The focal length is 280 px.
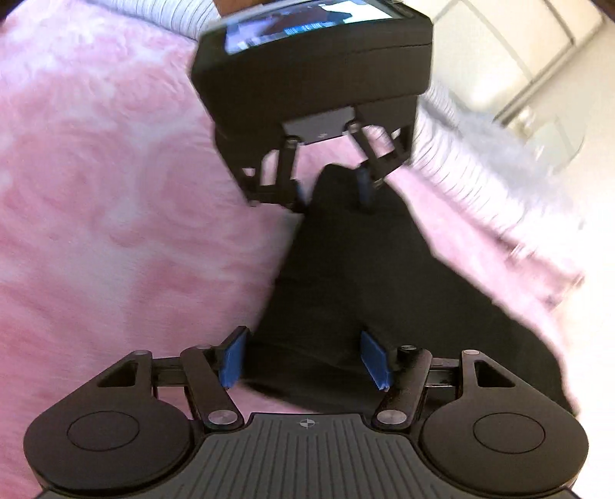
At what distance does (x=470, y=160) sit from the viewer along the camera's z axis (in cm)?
53.7

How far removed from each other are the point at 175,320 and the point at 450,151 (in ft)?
2.01

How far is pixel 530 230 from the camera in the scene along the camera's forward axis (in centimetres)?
60.4

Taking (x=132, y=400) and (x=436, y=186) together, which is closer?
(x=132, y=400)

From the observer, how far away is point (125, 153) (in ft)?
0.59

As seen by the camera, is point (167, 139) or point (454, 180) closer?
point (167, 139)

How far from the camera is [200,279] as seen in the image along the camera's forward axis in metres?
0.17

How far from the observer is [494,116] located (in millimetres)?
1570

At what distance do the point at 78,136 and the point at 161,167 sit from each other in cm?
8.7

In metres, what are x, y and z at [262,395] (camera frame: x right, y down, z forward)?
(-0.019, 0.063, 0.135)

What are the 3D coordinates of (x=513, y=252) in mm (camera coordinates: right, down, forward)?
(665, -64, 699)

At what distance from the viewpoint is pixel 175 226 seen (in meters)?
0.17

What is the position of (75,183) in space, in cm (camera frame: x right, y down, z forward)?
(-15.6, -6.3, 14.7)

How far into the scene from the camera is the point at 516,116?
1403 millimetres

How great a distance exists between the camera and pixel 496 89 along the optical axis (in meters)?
1.40

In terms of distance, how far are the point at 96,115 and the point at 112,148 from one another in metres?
0.06

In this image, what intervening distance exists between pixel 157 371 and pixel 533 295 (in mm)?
1057

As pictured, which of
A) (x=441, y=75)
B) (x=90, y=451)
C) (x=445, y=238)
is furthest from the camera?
(x=441, y=75)

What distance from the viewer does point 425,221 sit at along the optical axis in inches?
16.11

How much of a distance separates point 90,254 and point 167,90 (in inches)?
8.68

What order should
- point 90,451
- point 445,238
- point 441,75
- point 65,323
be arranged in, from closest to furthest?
point 90,451, point 65,323, point 445,238, point 441,75

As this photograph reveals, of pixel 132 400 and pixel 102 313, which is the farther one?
pixel 102 313

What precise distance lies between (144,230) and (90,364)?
9.0cm
